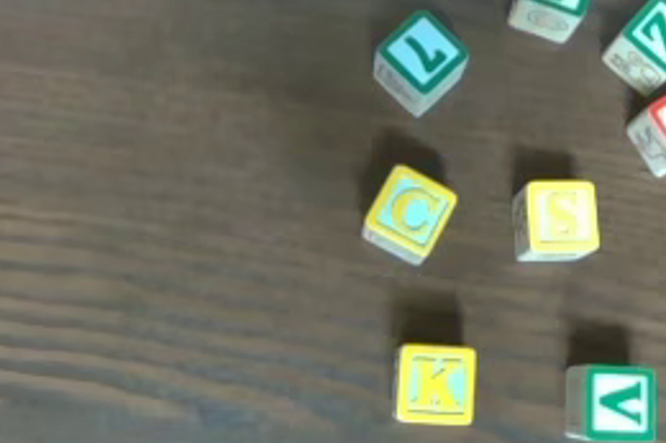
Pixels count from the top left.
### What's the range from the camera to the yellowish cube at 434,367?
1) 55.4 cm
2) 33.1 cm
2

### Tell me if the yellowish cube at 434,367 is wider than 7 cm.
1) Yes
2) No
2

